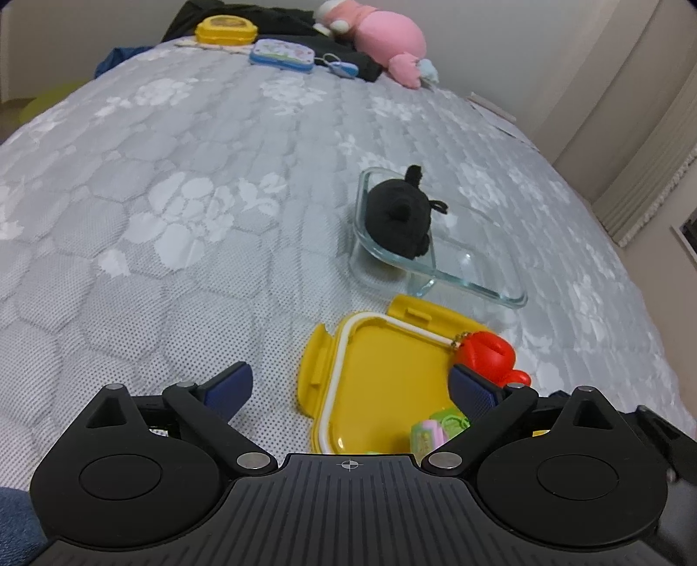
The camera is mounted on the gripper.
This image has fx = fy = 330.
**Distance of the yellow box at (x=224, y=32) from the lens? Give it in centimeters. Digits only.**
58

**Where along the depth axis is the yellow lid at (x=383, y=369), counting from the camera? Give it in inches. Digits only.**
10

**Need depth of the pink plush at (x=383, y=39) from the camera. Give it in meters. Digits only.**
0.81

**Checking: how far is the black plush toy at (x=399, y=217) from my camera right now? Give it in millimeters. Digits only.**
278

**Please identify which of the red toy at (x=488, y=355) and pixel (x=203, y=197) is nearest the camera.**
red toy at (x=488, y=355)

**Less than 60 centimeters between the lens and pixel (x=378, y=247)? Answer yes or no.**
yes

